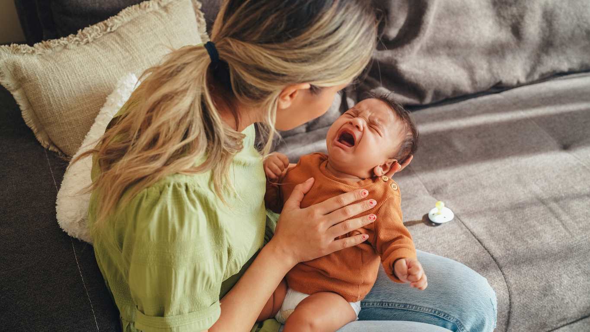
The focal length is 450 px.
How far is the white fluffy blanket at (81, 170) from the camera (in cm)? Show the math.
Edges: (129, 73), (79, 240)
Physical size ≈ 40.1 cm
Size in pixels = √((129 - 79)² + (240 - 73)²) = 174 px
Distance from the camera = focal length · physical size / size in pixels = 450 · 40.1 / 174 = 103.7 cm
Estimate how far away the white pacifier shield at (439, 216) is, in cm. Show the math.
Edges: (427, 216), (454, 214)
Physical size ≈ 8.5 cm
Size in pixels = √((454 - 427)² + (216 - 214)²) = 27 px
Distance from the camera = focal length · physical size / size in pixels = 450 · 8.5 / 27 = 141.7 cm
